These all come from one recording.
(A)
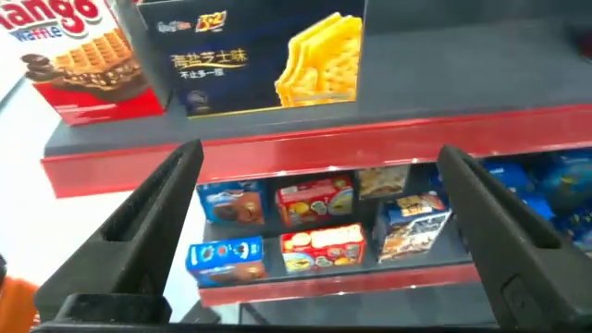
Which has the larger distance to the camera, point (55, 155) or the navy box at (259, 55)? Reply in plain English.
That's point (55, 155).

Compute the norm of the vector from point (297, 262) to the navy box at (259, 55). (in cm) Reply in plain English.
42.9 centimeters

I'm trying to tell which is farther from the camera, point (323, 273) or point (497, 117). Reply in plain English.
I'd go with point (323, 273).

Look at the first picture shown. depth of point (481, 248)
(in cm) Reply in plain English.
The depth is 9.5 centimeters.

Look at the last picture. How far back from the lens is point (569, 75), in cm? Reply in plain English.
Roughly 29.2 centimeters.

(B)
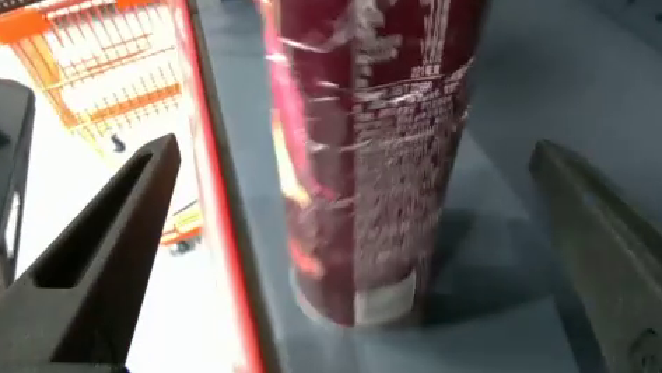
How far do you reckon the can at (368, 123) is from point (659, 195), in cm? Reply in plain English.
I get 22.3 centimeters.

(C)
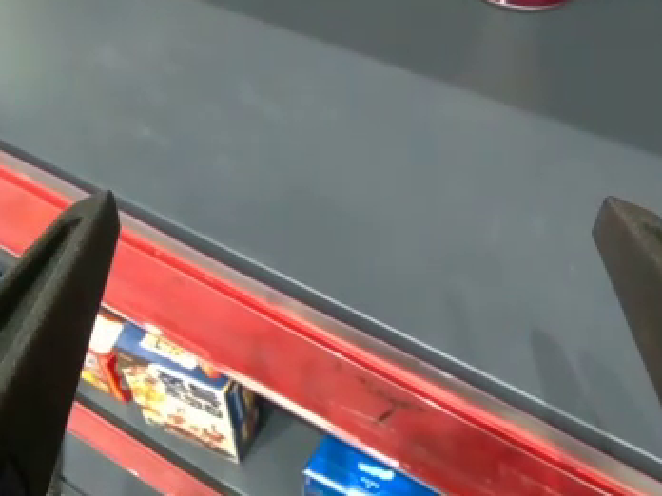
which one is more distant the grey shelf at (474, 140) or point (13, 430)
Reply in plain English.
The grey shelf at (474, 140) is further.

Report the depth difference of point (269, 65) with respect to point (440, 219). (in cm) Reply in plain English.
5.8 centimeters.

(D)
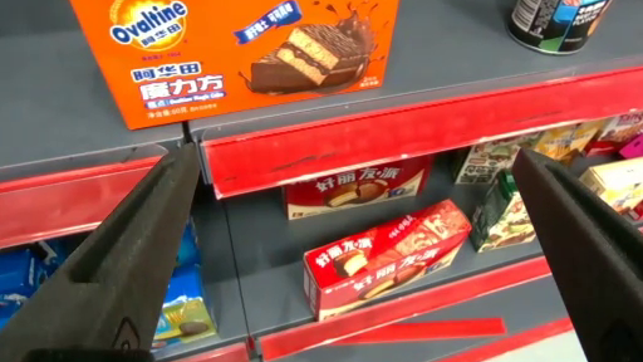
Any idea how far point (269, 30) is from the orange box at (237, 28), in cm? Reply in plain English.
1.9 centimeters

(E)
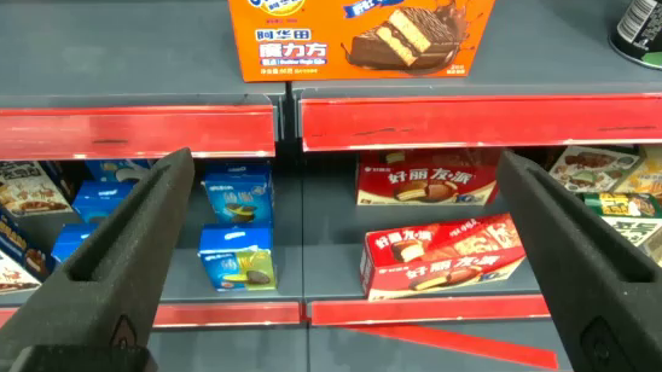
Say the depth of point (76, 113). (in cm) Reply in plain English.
It's 29.4 centimeters away.

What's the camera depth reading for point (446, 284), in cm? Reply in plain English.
Its depth is about 62.8 centimeters.

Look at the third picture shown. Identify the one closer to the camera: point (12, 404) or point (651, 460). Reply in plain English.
point (12, 404)

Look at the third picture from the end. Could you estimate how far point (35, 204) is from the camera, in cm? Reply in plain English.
31.2 centimeters, roughly.

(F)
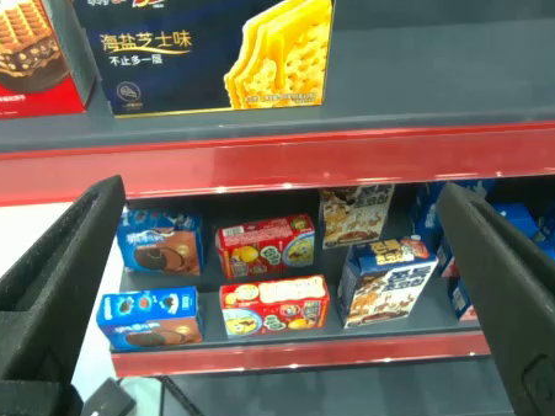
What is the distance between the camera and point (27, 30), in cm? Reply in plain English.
Estimated at 25.5 centimeters.

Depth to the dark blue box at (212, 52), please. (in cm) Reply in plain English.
It's about 26.8 centimeters away.

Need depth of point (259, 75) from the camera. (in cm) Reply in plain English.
It's about 28.6 centimeters away.

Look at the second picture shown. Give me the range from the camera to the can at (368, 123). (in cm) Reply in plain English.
I'd say 11.3 centimeters.

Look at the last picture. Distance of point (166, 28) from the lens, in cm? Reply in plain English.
I'd estimate 25.4 centimeters.

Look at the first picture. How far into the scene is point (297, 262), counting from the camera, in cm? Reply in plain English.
Somewhere near 57.8 centimeters.

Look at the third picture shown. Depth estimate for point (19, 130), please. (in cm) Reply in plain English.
It's roughly 30.4 centimeters from the lens.

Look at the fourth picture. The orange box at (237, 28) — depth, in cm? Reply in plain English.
I'd say 23.8 centimeters.

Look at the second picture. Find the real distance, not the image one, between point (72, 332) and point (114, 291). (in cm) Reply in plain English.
~1.5 centimeters

